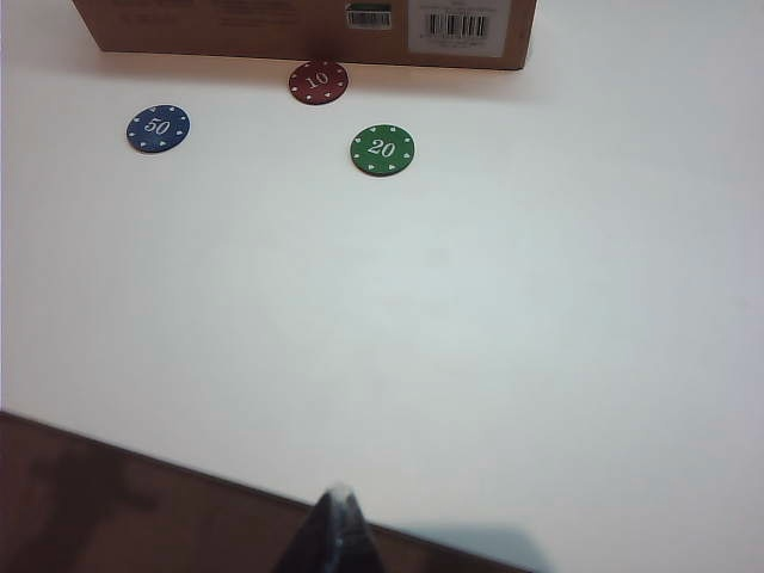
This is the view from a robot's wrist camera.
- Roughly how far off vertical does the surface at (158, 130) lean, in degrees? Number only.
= 89
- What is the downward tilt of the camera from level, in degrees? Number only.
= 61
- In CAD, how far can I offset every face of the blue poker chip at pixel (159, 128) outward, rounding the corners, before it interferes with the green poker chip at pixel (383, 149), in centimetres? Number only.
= 10.4
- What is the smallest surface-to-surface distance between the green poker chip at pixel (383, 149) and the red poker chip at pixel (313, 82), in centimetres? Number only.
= 3.5
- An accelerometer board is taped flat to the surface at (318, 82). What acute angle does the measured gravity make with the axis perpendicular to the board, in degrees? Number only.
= 1
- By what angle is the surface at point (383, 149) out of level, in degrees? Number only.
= 1
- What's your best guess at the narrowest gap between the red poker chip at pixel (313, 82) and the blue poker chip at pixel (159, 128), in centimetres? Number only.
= 6.7
